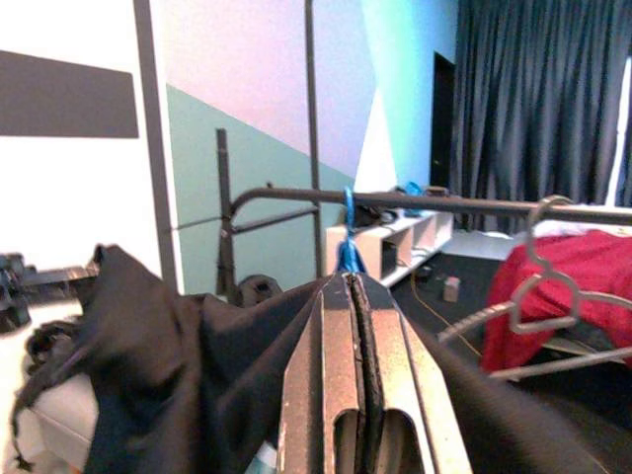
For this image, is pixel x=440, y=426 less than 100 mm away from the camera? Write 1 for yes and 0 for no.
1
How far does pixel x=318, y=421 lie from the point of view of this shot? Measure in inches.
I'd say 2.6 in.
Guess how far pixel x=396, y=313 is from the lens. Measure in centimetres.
Maybe 8.5 cm.
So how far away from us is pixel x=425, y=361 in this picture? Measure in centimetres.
Looks like 7.3 cm.
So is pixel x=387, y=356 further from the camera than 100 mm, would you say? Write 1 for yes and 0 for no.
0
